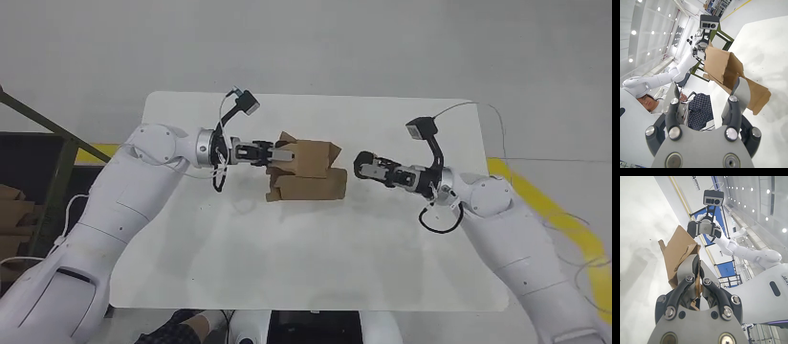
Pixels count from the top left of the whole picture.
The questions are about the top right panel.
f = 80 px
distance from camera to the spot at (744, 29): 49.5 cm
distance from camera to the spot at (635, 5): 274.6 cm
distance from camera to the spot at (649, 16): 341.2 cm
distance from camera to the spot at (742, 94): 8.6 cm
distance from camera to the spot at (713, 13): 402.9 cm
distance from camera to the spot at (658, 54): 555.4 cm
